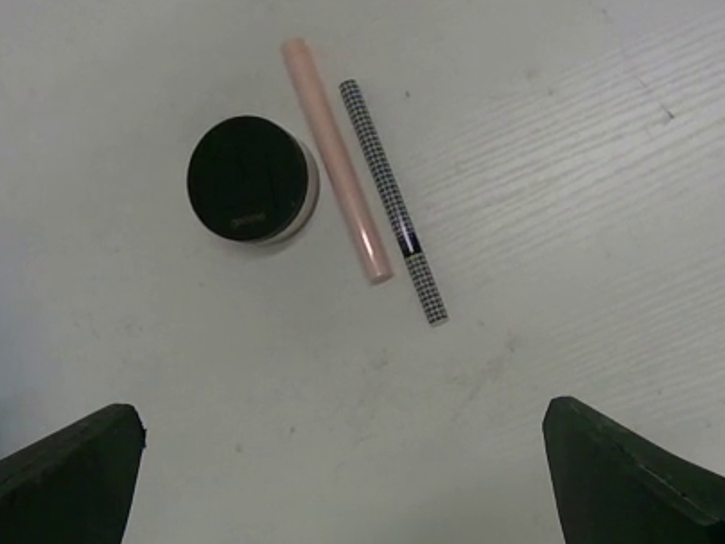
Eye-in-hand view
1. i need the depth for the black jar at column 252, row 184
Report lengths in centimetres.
34.8
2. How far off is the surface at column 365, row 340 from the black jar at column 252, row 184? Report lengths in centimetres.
9.5
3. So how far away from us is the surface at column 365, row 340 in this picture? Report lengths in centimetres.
35.8
